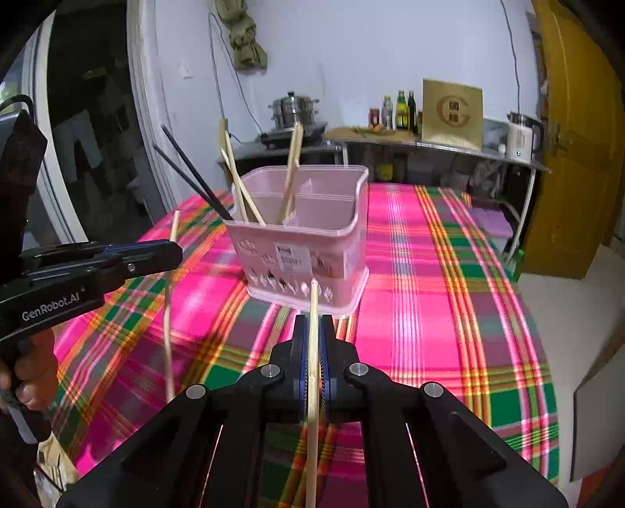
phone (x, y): Not in view
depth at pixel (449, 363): 19.4 cm
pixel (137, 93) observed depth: 77.1 cm
